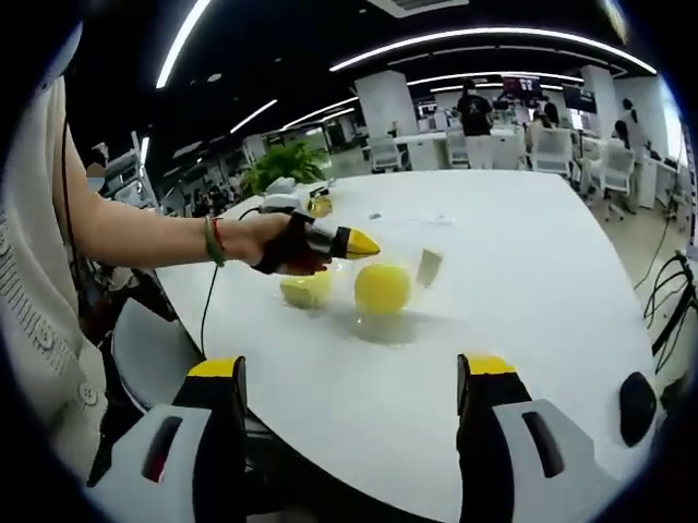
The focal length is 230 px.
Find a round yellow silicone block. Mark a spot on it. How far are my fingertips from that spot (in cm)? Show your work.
Where the fingertips would meet: at (369, 351), depth ≈ 12.8 cm
Round yellow silicone block: at (382, 288), depth ≈ 31.6 cm
Forward = object depth − fingertip depth = 31.6 − 12.8 = 18.8 cm
Right of the fingertips ≈ 3.2 cm
Down from the fingertips ≈ -1.3 cm
Straight-line distance = √(forward² + right² + down²) = √(18.8² + 3.2² + (-1.3)²) = 19.1 cm
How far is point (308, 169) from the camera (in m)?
0.916
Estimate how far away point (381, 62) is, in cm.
390.7
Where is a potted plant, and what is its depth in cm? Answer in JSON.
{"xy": [297, 162], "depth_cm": 87.7}
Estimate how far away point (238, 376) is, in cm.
8.3
